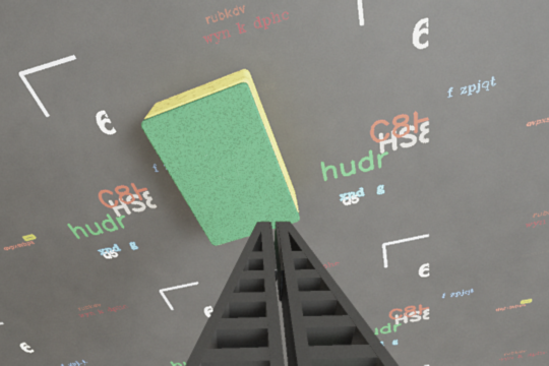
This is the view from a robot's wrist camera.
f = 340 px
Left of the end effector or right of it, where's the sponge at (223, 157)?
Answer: left
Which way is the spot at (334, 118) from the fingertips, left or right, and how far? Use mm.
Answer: Best guess: 47 millimeters right.
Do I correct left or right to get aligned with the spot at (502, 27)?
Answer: I'd say right.
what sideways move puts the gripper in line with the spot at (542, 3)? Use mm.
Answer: 151 millimeters right.
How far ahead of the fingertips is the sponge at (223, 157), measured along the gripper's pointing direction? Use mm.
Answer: About 70 millimeters, forward only.
